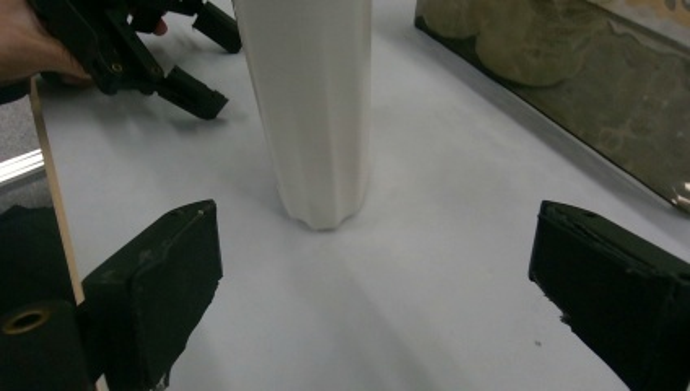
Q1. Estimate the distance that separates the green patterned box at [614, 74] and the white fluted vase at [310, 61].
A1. 17.7 cm.

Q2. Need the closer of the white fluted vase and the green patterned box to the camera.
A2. The white fluted vase.

